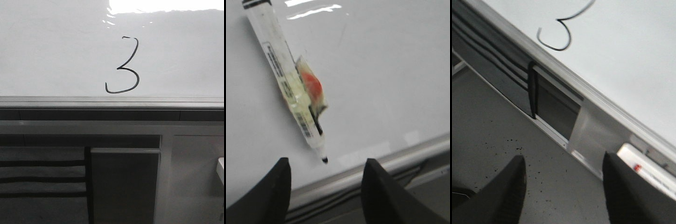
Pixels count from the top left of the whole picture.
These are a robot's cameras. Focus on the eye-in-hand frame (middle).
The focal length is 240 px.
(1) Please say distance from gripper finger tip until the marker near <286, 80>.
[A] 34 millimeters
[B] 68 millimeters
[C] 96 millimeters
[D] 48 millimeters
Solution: [B]
